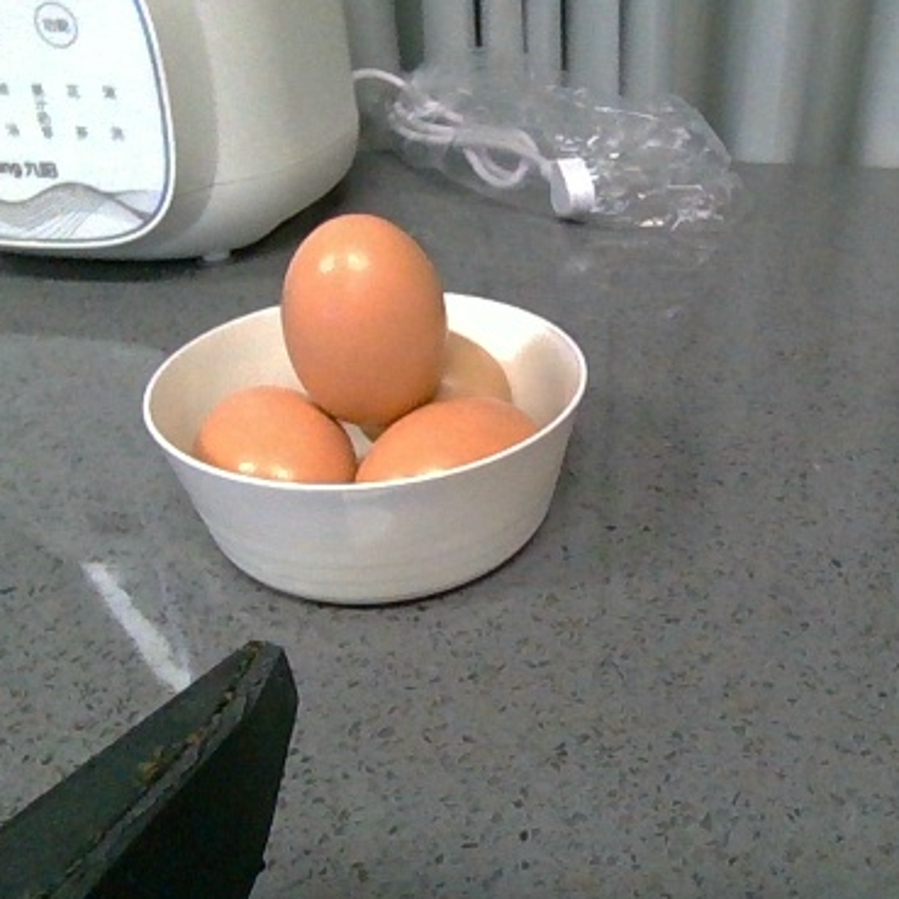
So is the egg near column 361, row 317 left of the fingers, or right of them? Left.
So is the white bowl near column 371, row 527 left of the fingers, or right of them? Left.
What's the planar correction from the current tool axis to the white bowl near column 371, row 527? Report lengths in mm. 60 millimetres to the left / 59 millimetres down.
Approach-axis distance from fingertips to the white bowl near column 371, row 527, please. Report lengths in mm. 113 millimetres.
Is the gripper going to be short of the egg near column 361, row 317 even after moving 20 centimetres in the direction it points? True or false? False.
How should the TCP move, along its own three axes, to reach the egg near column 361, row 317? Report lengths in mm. 66 millimetres to the left / 22 millimetres down / 151 millimetres forward.
